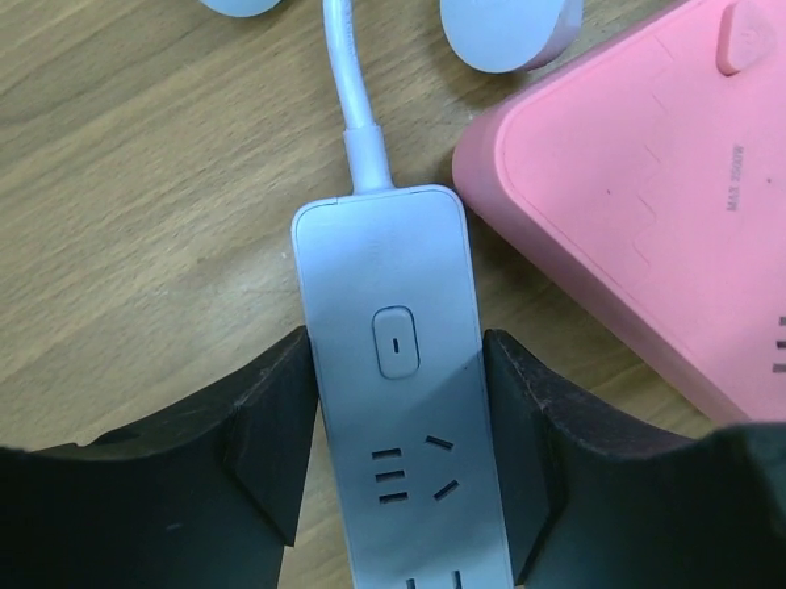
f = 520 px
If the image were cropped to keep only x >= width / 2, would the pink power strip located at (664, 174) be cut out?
no
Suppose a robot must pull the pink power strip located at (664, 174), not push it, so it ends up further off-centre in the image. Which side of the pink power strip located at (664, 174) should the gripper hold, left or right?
right
